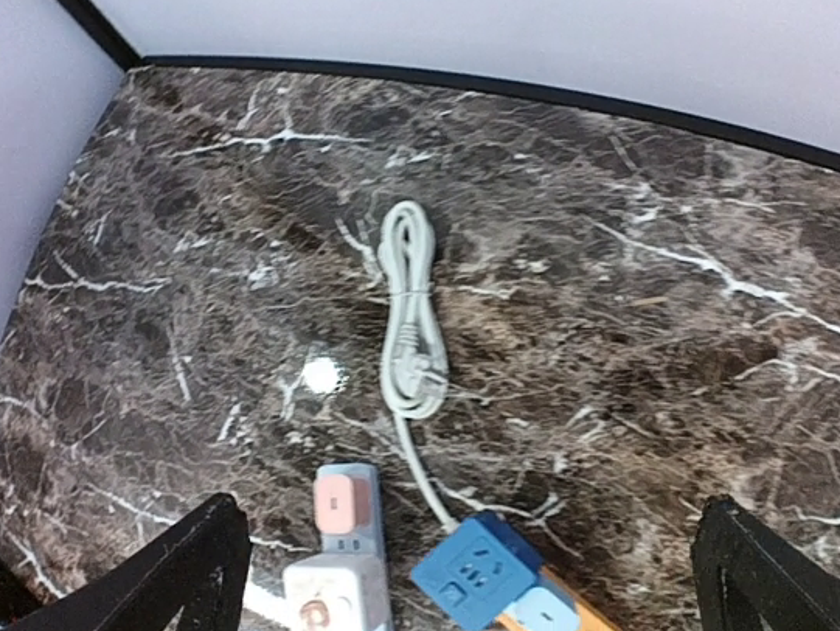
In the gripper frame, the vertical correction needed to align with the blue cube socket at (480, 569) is 21 cm down.
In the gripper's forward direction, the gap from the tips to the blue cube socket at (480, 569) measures 12 cm.
